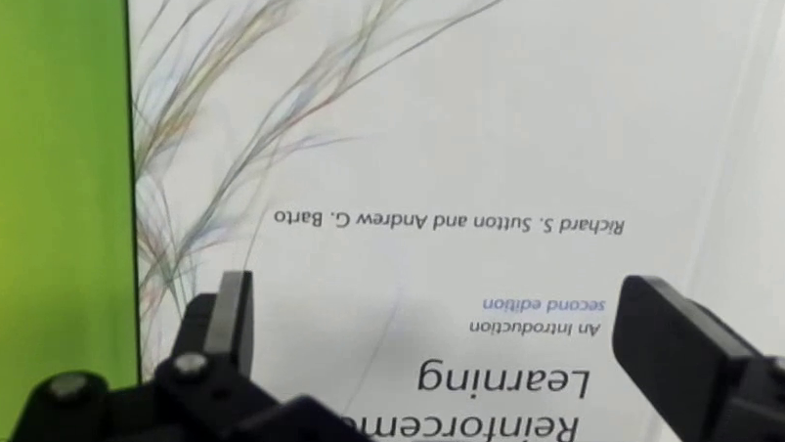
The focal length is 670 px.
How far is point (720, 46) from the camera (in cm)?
19.2
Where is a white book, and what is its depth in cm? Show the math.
Position in the image: (438, 129)
Edges: (137, 189), (705, 224)
Apparent size = √((705 - 137)² + (224 - 189)²) = 569 px
Physical size ≈ 17.6 cm
Depth = focal length · physical size / apparent size = 670 · 17.6 / 569 = 20.7 cm
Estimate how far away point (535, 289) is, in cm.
21.4
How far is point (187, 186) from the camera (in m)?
0.195
